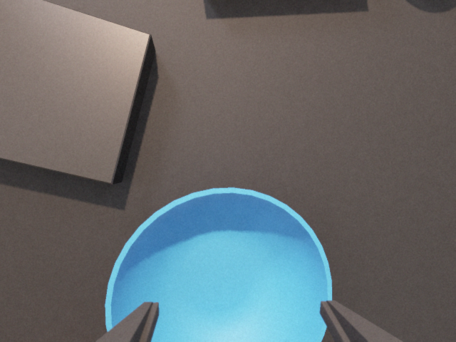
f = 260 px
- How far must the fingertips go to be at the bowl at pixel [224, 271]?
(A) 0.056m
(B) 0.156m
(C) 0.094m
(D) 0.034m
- C
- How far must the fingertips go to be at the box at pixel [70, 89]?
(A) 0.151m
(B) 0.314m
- A
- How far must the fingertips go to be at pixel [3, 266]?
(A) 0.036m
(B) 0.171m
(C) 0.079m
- B
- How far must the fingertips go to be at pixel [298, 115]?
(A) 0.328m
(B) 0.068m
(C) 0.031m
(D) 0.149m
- D
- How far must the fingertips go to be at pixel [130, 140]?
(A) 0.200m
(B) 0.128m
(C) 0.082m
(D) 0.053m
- B
